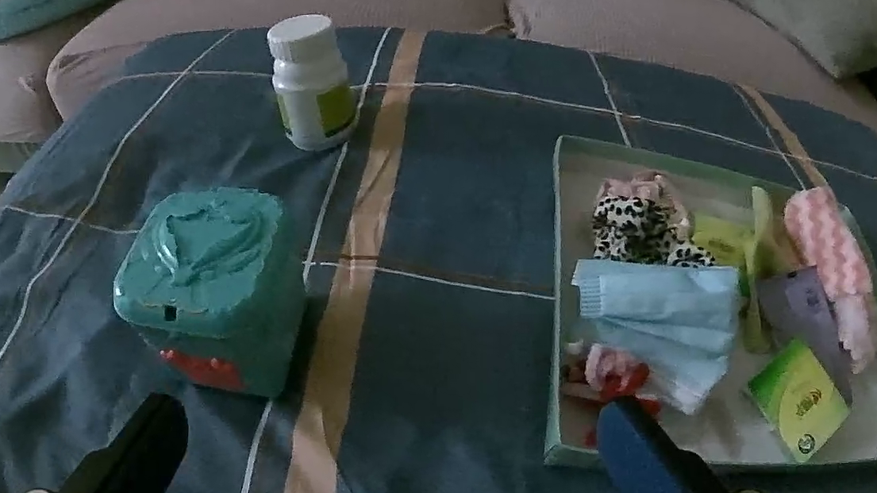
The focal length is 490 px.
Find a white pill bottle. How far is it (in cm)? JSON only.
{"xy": [310, 81], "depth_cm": 34.5}
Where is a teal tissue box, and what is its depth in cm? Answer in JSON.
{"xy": [212, 288], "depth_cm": 19.9}
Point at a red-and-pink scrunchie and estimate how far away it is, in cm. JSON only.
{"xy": [609, 370], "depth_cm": 21.8}
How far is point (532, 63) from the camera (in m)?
0.470
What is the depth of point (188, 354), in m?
0.217
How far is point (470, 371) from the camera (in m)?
0.256
